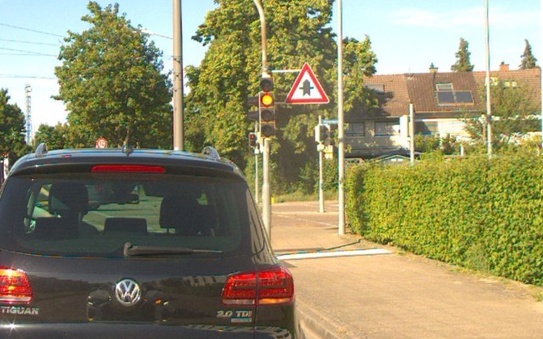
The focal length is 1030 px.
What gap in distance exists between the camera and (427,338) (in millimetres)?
9419

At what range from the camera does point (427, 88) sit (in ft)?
252

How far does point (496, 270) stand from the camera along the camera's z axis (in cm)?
1491

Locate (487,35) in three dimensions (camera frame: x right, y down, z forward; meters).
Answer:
(6.53, -3.91, 32.63)

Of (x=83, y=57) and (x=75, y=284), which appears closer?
(x=75, y=284)

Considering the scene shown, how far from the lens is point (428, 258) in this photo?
17.8 metres

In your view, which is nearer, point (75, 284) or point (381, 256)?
point (75, 284)

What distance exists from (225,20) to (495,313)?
41100 mm

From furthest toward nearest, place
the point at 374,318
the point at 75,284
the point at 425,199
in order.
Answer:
the point at 425,199
the point at 374,318
the point at 75,284

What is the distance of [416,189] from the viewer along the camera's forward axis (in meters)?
18.5

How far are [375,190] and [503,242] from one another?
6844mm

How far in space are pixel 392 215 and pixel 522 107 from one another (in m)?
44.5

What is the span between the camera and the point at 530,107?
63.5m

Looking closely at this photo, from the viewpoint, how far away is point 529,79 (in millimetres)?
77290

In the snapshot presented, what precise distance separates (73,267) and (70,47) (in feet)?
210

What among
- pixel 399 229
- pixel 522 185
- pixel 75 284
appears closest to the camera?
pixel 75 284

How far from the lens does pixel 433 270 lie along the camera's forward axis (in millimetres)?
15706

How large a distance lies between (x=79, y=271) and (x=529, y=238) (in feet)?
32.8

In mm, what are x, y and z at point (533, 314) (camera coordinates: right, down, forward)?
(2612, 1391, 10830)

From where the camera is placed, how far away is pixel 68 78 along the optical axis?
226 ft

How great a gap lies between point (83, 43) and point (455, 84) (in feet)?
90.3

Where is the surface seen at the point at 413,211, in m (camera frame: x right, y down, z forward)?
(2.48, 0.71, 18.69)

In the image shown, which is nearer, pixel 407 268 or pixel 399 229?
pixel 407 268
